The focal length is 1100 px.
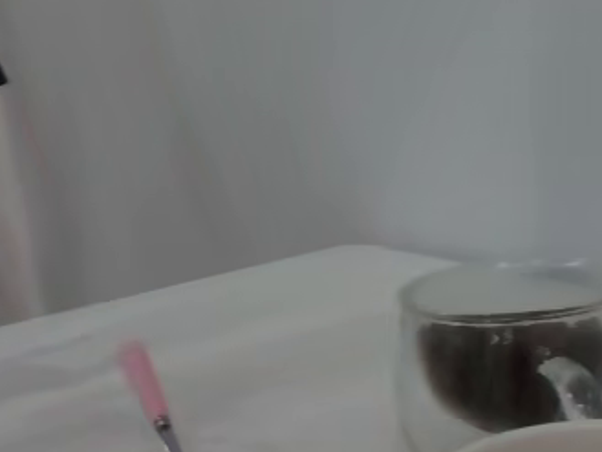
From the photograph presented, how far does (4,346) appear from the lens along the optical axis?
0.659m

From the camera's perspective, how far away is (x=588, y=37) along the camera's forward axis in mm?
616

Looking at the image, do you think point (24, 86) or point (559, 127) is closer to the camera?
point (559, 127)

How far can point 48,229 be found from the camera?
4.158 feet

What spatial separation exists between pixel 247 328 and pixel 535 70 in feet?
0.733

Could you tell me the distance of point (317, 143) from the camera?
83.4 centimetres

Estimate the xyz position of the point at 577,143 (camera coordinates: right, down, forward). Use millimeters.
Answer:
(158, -47, 644)

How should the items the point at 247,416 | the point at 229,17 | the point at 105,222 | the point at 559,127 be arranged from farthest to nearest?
the point at 105,222 > the point at 229,17 > the point at 559,127 > the point at 247,416

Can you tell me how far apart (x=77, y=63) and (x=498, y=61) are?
0.533 m

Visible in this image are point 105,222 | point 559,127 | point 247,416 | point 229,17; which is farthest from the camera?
point 105,222

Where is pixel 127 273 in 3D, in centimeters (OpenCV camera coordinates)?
(-18.0, 4.9, 114.2)

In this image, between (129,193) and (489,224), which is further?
(129,193)

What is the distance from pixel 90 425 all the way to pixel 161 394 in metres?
0.041

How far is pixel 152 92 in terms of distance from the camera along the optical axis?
99.1 centimetres

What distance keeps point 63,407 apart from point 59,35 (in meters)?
0.627

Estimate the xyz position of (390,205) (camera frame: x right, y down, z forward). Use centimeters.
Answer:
(6.4, -1.4, 79.3)

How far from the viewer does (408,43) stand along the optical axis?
72.6cm

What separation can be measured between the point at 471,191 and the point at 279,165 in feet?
0.672

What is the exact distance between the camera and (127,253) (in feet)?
3.699

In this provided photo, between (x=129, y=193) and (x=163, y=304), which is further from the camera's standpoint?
(x=129, y=193)

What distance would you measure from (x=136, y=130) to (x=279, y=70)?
237mm

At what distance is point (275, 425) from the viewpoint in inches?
19.12

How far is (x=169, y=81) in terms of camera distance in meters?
0.968
